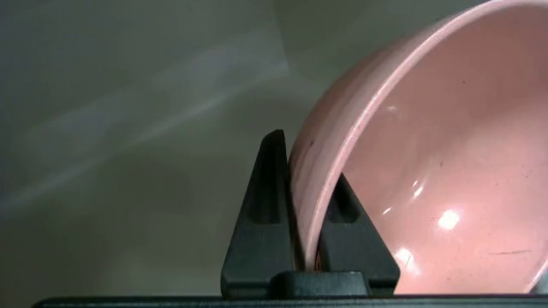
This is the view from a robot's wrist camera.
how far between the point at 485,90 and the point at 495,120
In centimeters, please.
That's roughly 2.3 centimeters.
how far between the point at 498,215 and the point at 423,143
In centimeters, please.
That's roughly 6.0 centimeters.
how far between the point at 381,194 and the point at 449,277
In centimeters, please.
That's roughly 6.2 centimeters.
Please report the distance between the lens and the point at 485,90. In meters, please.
Close to 0.136 meters.
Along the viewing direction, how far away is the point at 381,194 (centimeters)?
About 16.1 centimeters from the camera.
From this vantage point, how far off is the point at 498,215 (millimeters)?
The depth is 158 millimeters.
